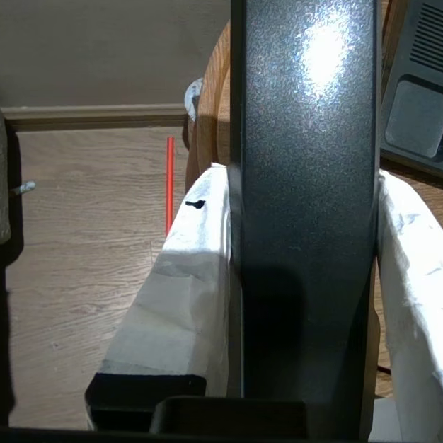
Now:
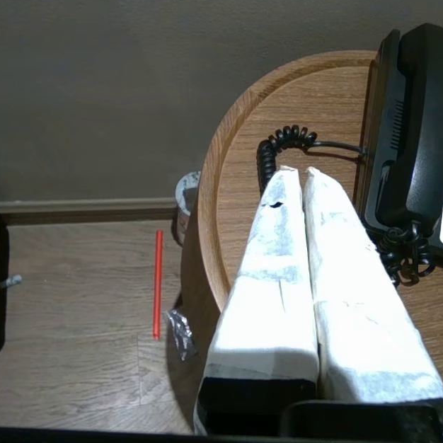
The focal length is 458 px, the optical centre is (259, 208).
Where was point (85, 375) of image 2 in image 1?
[103, 278]
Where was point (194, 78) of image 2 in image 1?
out of view
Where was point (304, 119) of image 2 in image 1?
hidden
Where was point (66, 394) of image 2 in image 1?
[85, 295]
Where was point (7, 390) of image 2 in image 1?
[30, 290]
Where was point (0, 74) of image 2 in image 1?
out of view
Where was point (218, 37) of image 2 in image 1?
out of view
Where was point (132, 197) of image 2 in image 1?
[140, 103]
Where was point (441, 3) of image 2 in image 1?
out of view
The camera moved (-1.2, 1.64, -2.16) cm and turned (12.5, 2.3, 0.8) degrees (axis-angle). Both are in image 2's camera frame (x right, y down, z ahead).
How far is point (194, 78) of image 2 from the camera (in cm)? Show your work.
Match in image 1: out of view, so can't triangulate
Estimated depth ≈ 62.8 cm
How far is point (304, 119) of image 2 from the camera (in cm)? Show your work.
Match in image 1: hidden, so can't triangulate
Estimated depth ≈ 43.8 cm
